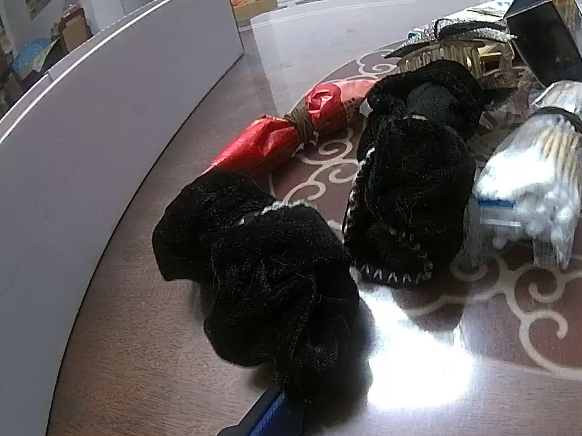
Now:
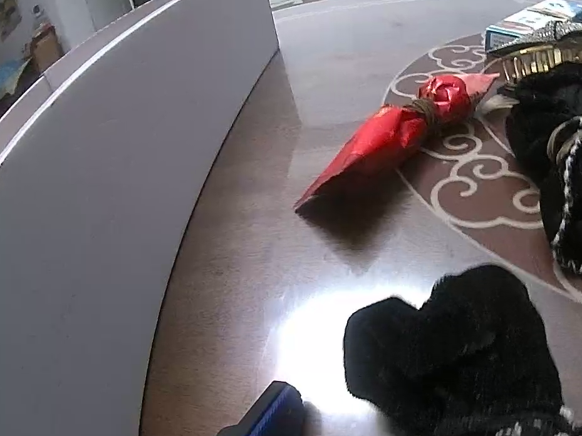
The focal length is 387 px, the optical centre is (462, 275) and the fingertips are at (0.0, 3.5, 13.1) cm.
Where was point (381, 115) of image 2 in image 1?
[251, 126]
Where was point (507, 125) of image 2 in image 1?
[364, 129]
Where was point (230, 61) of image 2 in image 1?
[186, 72]
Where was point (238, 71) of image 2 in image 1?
[194, 80]
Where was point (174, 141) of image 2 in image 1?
[121, 146]
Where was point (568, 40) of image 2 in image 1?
[450, 37]
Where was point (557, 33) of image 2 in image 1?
[437, 30]
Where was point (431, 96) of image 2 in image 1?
[307, 104]
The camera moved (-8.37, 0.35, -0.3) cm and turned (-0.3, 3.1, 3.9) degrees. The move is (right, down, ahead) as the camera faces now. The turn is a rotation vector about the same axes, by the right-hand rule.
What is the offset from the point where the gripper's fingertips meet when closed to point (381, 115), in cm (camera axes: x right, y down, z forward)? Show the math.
In image 1: (251, 126)
Lens distortion: too large to triangulate
Estimated depth: about 16.3 cm
Right of the camera: about -3.7 cm
Down from the camera: about -7.3 cm
From the fingertips = (right, down, depth) - fingertips = (-3.7, -7.3, 16.3) - (0.0, 3.5, 13.1) = (-3.7, -10.8, 3.2) cm
If I closed now, would that point be between the fingertips? no
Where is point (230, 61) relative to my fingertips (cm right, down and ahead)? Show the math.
In image 1: (186, 72)
Lens distortion: too large to triangulate
Estimated depth: about 20.3 cm
Right of the camera: about -16.2 cm
Down from the camera: about -15.0 cm
From the fingertips = (right, down, depth) - fingertips = (-16.2, -15.0, 20.3) - (0.0, 3.5, 13.1) = (-16.2, -18.5, 7.2) cm
If I closed now, would that point be between the fingertips? no
